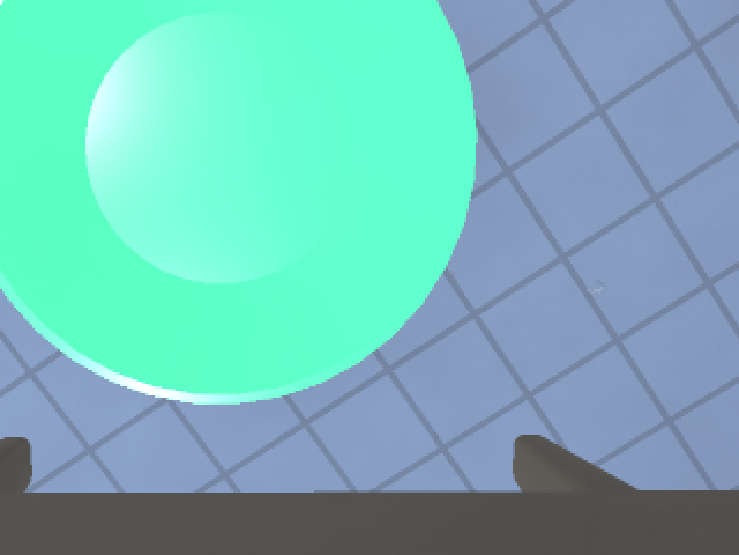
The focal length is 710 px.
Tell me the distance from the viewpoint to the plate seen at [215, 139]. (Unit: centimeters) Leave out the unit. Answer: 21.9
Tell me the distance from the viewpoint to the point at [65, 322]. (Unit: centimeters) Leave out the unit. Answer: 20.8
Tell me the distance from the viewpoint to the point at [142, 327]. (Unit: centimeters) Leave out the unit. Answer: 21.8
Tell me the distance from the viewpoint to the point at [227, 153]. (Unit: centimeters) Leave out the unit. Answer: 22.0
